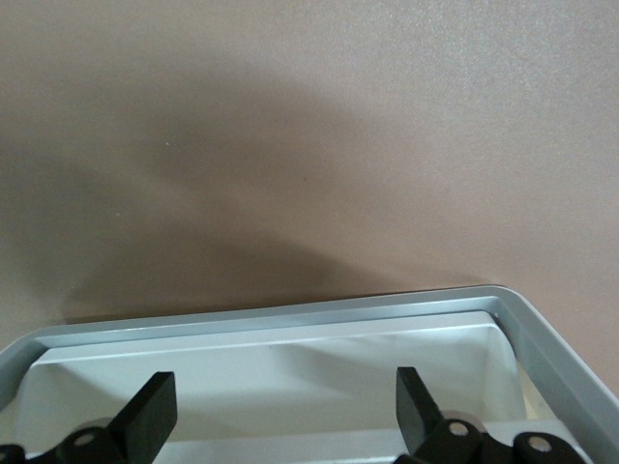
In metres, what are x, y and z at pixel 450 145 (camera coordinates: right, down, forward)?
(0.063, -0.042, 0.172)

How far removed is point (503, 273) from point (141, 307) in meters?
0.205

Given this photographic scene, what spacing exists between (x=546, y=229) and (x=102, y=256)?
9.31 inches

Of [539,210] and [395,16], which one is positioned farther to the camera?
[539,210]

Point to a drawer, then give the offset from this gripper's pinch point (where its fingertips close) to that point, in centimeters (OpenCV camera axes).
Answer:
(290, 315), offset (-0.1, -2.1, 2.9)

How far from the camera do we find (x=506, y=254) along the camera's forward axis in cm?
19.3

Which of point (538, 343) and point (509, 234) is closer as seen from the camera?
point (538, 343)

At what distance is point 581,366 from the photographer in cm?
14.0

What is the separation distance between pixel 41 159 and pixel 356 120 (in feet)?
0.518

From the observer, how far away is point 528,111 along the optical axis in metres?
0.164

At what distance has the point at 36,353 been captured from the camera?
20.8 cm

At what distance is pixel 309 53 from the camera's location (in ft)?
0.524

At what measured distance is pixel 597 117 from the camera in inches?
6.43

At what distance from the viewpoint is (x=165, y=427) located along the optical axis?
0.139m

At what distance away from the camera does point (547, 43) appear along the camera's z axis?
0.153m

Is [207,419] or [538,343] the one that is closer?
[538,343]

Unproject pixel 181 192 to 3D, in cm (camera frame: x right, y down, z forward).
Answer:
(-6.6, -2.2, 19.0)

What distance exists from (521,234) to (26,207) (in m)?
0.259
